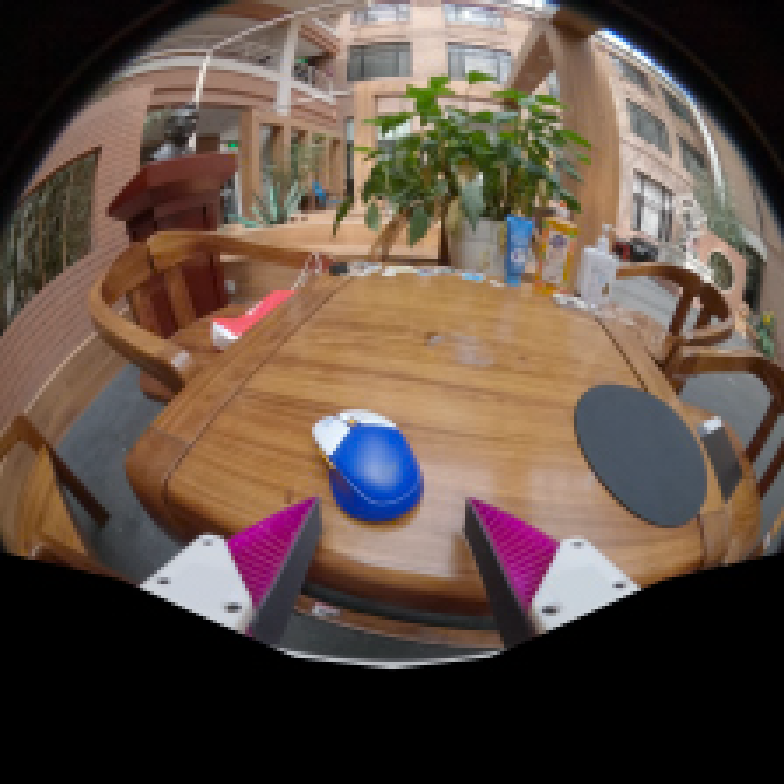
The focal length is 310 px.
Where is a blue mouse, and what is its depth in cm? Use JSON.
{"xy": [376, 470], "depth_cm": 19.9}
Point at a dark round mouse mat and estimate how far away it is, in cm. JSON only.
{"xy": [645, 453], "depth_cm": 23.3}
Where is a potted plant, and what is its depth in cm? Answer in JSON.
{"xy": [474, 159], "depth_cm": 84.1}
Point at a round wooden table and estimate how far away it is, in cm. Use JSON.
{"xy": [456, 369], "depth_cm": 35.0}
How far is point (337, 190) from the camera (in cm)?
600.1
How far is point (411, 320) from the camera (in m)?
0.450
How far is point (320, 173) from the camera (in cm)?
533.4
